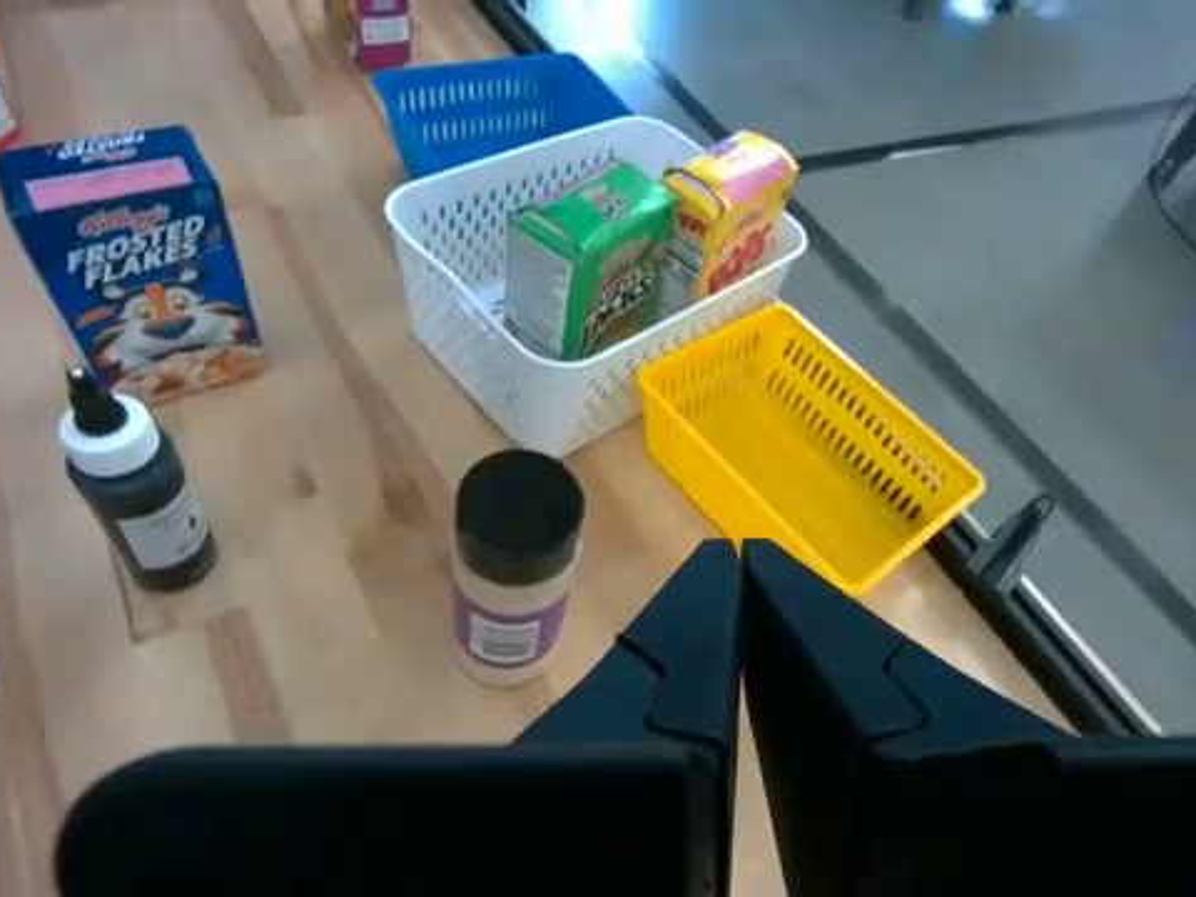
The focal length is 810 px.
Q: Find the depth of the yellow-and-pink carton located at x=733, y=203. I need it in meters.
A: Roughly 0.384 meters.
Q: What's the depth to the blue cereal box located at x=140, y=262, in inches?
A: 13.5 inches.
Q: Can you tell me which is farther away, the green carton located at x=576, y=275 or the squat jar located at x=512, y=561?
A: Probably the green carton.
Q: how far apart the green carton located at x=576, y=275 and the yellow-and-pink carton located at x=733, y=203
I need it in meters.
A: That's roughly 0.090 meters.
